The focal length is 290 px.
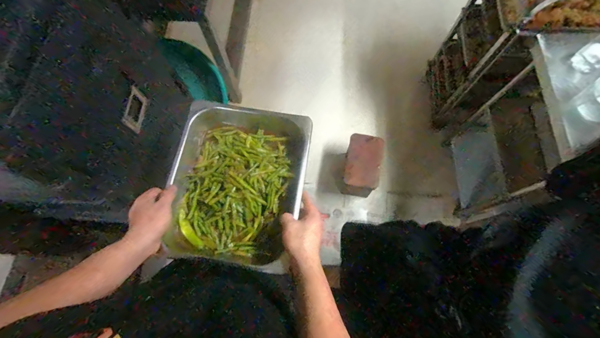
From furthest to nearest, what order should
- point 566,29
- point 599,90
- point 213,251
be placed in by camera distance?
point 566,29 → point 599,90 → point 213,251

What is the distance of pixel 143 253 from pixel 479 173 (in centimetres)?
155.6

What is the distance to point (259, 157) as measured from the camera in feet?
1.98

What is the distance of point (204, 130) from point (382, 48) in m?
1.94

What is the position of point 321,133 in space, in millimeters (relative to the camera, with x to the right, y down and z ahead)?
(169, -279, 2254)

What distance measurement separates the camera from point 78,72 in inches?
19.45

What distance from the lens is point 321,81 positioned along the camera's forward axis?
223.3 cm

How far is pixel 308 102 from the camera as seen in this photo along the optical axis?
2179 mm

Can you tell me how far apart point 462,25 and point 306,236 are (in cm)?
145.7

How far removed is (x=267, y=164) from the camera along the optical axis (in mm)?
594

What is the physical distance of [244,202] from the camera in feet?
1.89

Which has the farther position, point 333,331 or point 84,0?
point 84,0

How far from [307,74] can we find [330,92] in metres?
0.26

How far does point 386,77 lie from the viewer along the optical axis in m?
2.21

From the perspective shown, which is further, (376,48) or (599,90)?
(376,48)

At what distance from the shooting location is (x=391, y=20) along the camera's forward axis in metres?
2.11

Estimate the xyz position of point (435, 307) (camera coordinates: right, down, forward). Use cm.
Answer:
(33.8, 34.4, 71.7)

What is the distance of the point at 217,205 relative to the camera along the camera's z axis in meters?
0.57

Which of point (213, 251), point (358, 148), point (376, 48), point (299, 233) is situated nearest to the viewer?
point (299, 233)

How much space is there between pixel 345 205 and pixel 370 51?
125.0 cm

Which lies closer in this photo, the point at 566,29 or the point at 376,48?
the point at 566,29

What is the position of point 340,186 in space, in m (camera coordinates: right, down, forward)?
(0.202, 0.086, 1.431)

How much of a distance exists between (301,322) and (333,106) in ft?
6.31
